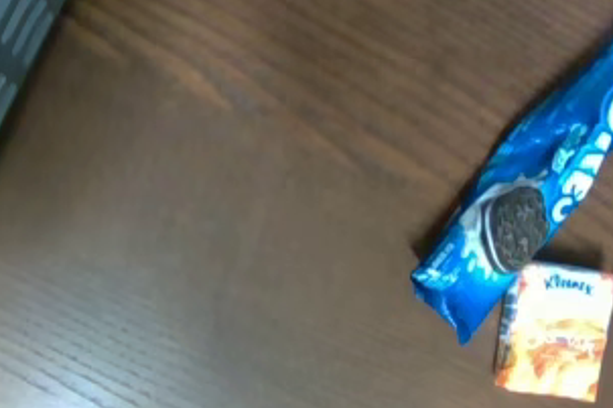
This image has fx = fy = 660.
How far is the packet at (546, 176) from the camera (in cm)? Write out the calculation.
True span: about 5.3 cm
Edge pixels: (507, 139), (578, 206)
Span in pixels = sqrt((578 - 507)^2 + (206 - 139)^2) = 98 px
Depth = focal length * true span / span in pixels = 660 * 5.3 / 98 = 35.7 cm
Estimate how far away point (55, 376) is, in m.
0.359
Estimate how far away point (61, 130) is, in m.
0.347
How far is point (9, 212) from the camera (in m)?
0.348
